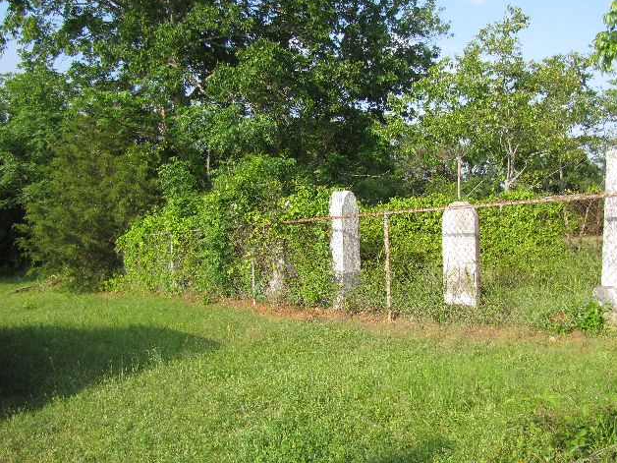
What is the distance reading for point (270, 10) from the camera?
18632mm

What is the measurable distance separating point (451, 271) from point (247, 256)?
424cm

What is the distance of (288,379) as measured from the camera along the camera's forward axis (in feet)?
18.6

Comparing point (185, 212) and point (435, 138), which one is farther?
point (435, 138)

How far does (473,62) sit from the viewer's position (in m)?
15.5

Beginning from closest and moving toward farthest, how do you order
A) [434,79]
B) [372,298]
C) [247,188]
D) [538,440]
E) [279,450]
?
[538,440], [279,450], [372,298], [247,188], [434,79]

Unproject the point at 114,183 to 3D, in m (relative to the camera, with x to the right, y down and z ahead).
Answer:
(-5.15, -1.27, 15.56)

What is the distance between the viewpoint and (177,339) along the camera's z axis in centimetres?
801

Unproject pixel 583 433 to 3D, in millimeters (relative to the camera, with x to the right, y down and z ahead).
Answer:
(1575, 1155, 3202)

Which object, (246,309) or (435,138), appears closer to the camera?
(246,309)

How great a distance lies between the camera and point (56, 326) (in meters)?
9.61

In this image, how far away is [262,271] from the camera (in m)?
10.9

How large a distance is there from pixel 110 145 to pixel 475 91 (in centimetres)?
1018

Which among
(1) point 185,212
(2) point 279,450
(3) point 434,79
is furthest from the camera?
(3) point 434,79

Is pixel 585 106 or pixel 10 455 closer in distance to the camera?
pixel 10 455

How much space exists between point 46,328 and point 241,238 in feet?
12.3

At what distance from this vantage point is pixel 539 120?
49.7 feet

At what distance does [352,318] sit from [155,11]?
45.4 ft

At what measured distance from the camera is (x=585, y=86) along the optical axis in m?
18.2

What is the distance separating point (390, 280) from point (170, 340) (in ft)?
11.3

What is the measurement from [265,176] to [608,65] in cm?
640

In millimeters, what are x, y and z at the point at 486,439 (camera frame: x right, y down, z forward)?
(1160, 1354, 3651)

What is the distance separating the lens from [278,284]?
10589 mm
